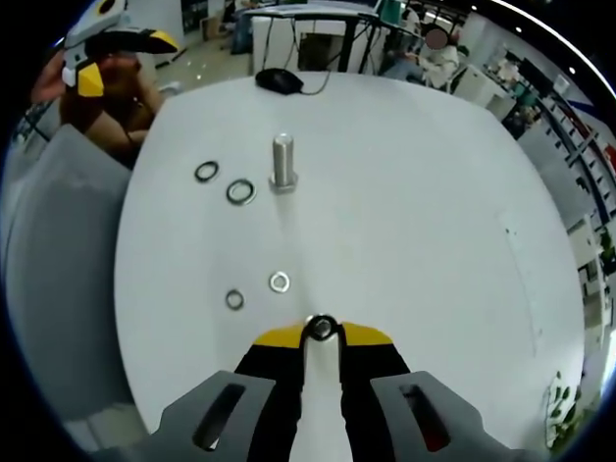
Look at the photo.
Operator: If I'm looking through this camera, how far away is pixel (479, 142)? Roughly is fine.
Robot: 14 in
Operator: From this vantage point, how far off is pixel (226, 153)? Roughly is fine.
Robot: 10 in
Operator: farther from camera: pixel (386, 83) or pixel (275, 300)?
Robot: pixel (386, 83)
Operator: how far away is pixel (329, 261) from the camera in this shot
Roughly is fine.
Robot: 8 in
